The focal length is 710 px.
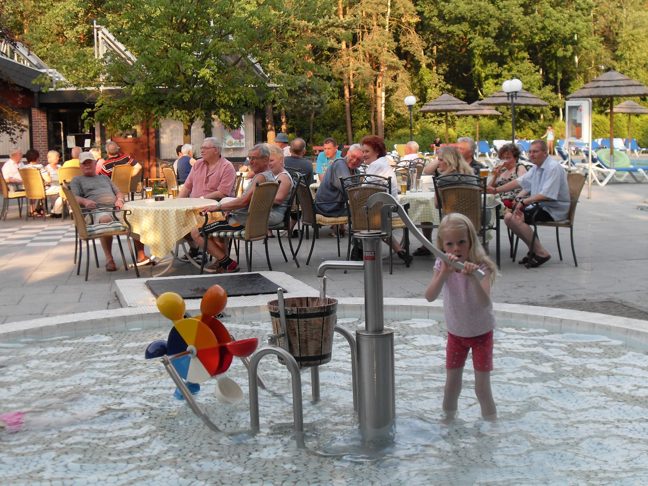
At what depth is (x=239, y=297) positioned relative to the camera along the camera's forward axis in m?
5.82

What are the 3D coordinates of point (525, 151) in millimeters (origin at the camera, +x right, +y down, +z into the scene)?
(7178, -3240, 25094)

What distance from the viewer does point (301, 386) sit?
3811mm

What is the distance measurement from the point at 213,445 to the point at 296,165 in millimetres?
7281

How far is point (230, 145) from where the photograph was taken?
953 inches

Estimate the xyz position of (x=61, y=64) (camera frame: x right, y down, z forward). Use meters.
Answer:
(-6.16, -4.19, 16.56)

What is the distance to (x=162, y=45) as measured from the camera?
15695 millimetres

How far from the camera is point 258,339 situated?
412 centimetres

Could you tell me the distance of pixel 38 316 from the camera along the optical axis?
18.6 ft

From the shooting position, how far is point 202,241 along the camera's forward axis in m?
7.55

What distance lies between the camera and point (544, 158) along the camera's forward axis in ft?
25.3

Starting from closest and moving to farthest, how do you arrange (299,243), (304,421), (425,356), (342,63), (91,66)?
(304,421) → (425,356) → (299,243) → (91,66) → (342,63)

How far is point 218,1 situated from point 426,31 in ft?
95.5

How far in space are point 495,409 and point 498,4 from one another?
40964 millimetres

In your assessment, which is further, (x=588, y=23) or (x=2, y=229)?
(x=588, y=23)

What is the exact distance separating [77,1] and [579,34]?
92.2 ft

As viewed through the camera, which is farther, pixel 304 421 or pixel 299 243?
pixel 299 243

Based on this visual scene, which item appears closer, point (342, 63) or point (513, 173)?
point (513, 173)

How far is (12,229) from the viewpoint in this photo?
12016 mm

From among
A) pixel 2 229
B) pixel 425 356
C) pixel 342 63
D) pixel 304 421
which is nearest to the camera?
pixel 304 421

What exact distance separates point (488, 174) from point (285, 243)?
2.88 m

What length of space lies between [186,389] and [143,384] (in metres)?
0.83

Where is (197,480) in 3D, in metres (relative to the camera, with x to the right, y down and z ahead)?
(-0.52, 0.98, 2.90)
